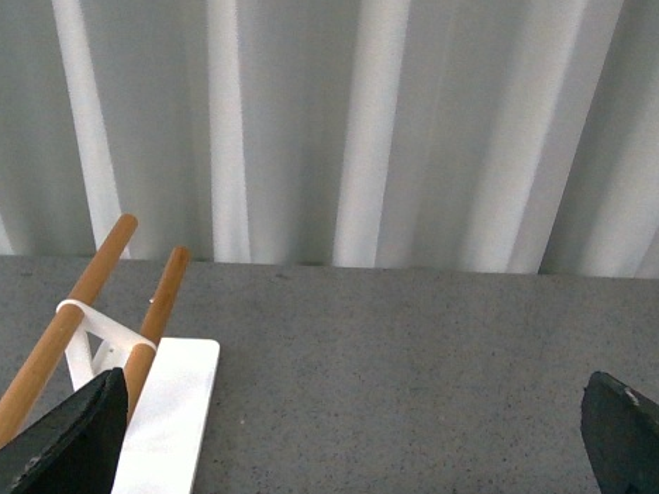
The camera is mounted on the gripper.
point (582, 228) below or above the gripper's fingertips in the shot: above
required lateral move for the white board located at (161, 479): left
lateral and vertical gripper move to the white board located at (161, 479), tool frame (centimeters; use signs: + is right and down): [-10.5, 25.0]
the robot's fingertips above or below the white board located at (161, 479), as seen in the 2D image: above
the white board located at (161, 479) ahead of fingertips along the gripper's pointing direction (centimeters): 19.1
